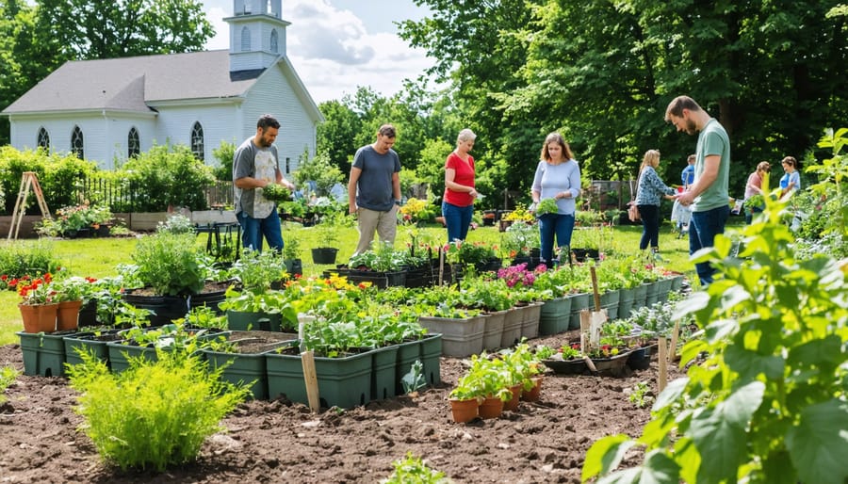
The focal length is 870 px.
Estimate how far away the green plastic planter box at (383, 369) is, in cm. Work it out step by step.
Opposite edges: (385, 346), (383, 400)
Physical size: about 30.8 cm
Size in pixels = sqrt((385 - 383)^2 + (400 - 346)^2) = 54 px
Distance from the camera = focal length * physical size / size in pixels = 870 * 30.8 / 54 = 496.2 cm
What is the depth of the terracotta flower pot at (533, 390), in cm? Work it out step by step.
Opposite edges: (534, 377), (534, 402)
Physical size: about 13.4 cm
Size in pixels = 402 - 377 = 25 px
Distance from the camera = focal length * physical size / size in pixels = 870 * 13.4 / 25 = 466.3 cm
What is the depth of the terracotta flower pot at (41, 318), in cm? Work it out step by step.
Opposite edges: (18, 306), (58, 306)
Physical size: about 27.2 cm
Size in pixels = 58 - 18 = 40 px
Distance from the camera = focal length * physical size / size in pixels = 870 * 27.2 / 40 = 591.6 cm
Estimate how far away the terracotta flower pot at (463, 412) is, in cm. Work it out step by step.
Opposite edges: (450, 410), (479, 410)
Physical size: about 14.5 cm
Size in pixels = 479 - 450 = 29 px
Distance from the camera = focal length * physical size / size in pixels = 870 * 14.5 / 29 = 435.0 cm
